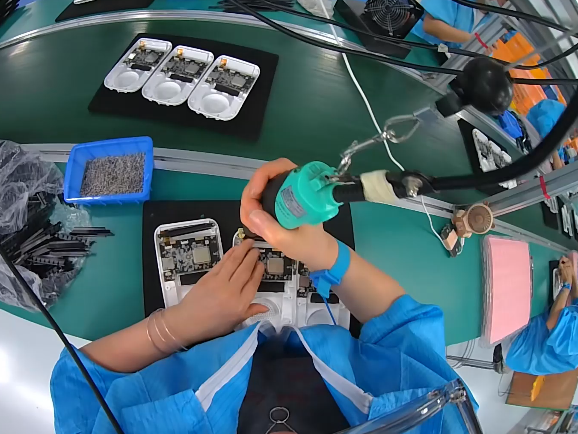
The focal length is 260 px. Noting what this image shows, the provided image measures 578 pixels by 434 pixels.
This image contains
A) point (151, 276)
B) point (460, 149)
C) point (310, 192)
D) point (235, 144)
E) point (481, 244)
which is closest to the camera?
point (310, 192)

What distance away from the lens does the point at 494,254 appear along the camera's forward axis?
54.4cm

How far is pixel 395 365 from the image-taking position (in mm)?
240

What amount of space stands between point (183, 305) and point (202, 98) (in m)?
0.356

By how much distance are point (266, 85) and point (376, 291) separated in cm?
42.4

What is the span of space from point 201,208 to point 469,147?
761 millimetres

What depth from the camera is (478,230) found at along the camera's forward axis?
49.1cm

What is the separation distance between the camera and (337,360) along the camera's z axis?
24.3 cm

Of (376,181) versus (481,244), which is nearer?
(376,181)

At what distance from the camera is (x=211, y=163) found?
412 millimetres

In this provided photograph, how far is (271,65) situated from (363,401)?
592mm

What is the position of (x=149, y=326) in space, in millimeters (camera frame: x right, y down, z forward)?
(-166, 133, 266)

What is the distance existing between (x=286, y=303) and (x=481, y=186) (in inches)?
27.04

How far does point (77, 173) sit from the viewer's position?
317 millimetres

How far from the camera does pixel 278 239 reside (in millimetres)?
215

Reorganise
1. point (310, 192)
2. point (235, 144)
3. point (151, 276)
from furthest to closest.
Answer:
point (235, 144), point (151, 276), point (310, 192)

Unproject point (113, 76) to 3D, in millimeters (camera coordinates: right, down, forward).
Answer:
(-338, -291, 384)

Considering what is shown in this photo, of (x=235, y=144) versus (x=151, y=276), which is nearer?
(x=151, y=276)

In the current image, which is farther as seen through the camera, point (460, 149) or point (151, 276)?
point (460, 149)

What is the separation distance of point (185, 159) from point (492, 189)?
877 millimetres

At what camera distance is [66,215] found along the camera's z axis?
319mm

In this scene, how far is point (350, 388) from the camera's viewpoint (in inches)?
7.17

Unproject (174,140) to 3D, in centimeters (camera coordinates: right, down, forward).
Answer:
(-19.6, -13.6, 41.6)
